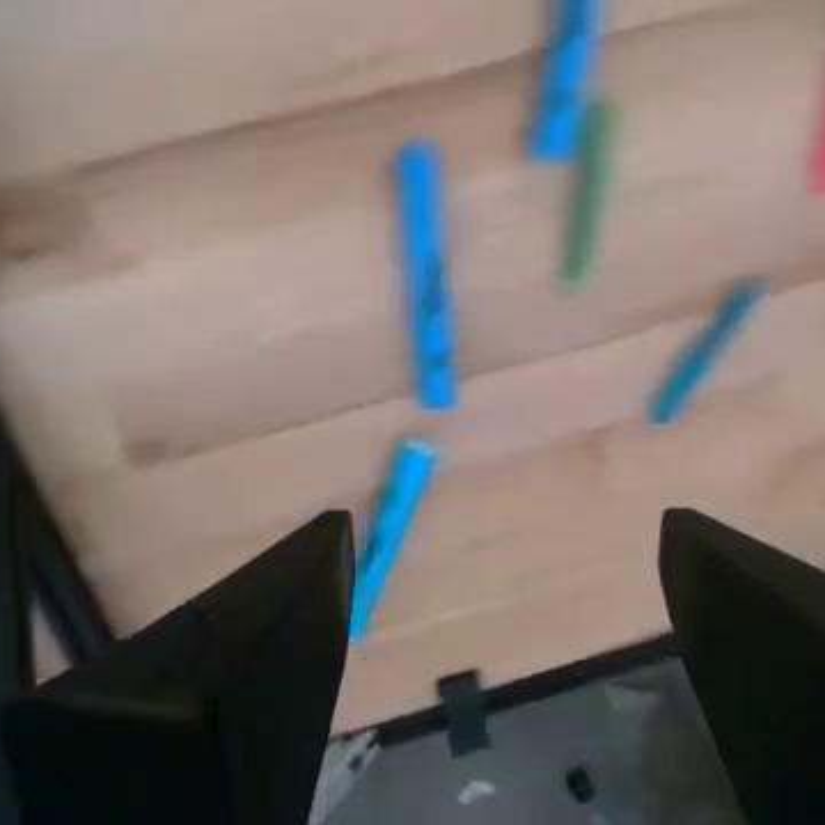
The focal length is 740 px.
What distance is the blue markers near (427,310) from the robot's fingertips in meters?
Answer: about 0.250 m
